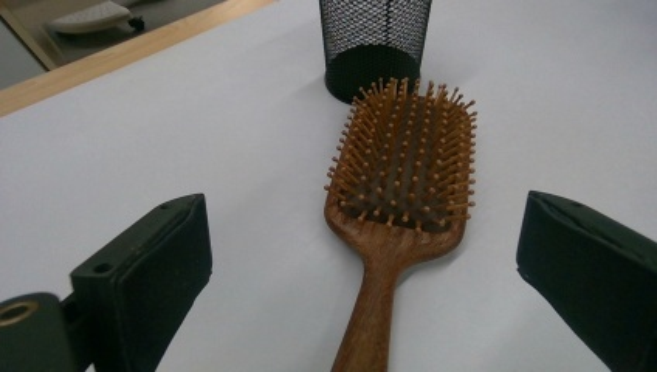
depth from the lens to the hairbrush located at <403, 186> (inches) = 7.5
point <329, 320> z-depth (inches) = 6.9
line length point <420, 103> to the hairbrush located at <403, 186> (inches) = 3.0
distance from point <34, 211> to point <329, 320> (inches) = 8.7
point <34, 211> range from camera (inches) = 9.2
